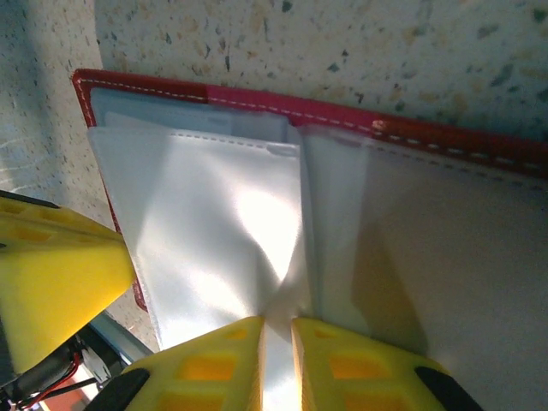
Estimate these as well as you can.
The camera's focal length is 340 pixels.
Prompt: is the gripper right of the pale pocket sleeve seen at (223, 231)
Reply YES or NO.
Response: YES

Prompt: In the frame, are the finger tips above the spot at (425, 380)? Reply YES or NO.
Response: YES

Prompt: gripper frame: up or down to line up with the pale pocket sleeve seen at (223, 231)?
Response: up

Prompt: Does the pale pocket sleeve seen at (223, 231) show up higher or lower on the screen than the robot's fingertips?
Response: higher

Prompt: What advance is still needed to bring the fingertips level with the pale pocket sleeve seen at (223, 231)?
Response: 0.01 metres

